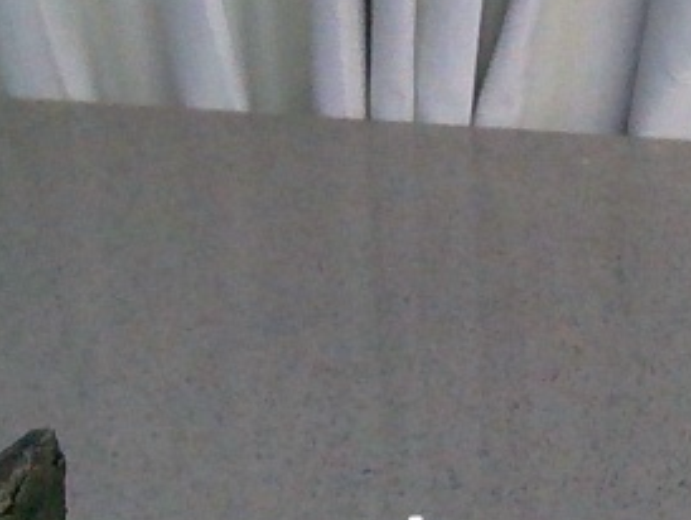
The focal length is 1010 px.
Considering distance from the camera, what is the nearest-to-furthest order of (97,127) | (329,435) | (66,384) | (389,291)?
1. (329,435)
2. (66,384)
3. (389,291)
4. (97,127)

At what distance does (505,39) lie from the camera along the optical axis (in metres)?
0.636

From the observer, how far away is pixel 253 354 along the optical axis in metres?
0.493

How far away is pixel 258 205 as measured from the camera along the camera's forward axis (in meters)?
0.614

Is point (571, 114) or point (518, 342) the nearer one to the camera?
point (518, 342)

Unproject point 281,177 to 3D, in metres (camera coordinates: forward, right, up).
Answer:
(0.640, -0.040, 0.052)

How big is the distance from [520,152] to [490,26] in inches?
3.30

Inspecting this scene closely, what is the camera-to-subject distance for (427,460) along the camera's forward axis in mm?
426

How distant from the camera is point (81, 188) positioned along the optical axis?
644 millimetres

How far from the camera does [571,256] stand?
0.548 meters

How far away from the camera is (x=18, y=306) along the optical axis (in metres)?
0.537

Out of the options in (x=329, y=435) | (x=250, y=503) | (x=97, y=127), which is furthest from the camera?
(x=97, y=127)

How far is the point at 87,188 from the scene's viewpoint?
0.644 m

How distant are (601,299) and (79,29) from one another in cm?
44.1

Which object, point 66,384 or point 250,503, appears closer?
point 250,503

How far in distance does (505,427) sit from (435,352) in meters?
0.062

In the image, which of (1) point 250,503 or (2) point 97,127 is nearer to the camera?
(1) point 250,503

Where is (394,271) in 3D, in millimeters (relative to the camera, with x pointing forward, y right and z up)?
(544, 27, -6)

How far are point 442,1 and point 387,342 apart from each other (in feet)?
0.817

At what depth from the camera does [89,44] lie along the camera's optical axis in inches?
29.48

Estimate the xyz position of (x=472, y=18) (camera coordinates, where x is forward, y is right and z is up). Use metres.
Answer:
(0.629, 0.081, 0.152)

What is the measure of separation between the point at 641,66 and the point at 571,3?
0.061 m

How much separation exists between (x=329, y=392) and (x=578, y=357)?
12.0 cm
